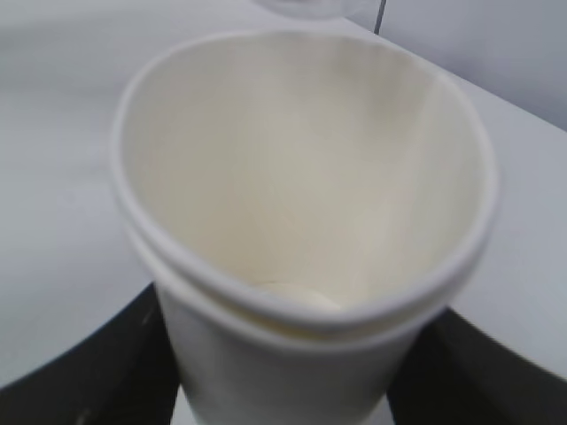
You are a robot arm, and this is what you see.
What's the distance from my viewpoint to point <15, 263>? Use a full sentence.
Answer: The distance from the camera to point <15, 263> comes out to 9.0 inches.
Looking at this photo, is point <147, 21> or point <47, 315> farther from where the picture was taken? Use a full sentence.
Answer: For point <147, 21> versus point <47, 315>, the deeper object is point <147, 21>.
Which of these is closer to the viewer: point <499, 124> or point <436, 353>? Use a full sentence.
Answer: When point <499, 124> and point <436, 353> are compared by distance to the camera, the closer is point <436, 353>.
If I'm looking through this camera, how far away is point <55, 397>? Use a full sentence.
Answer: The camera is separated from point <55, 397> by 2.4 inches.
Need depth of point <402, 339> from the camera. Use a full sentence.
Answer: The depth of point <402, 339> is 3.7 inches.
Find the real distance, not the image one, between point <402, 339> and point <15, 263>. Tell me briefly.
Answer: Straight-line distance, point <402, 339> to point <15, 263>: 8.4 inches.
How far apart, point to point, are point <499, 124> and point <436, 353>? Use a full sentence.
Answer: distance from point <499, 124> to point <436, 353> is roughly 12.6 inches
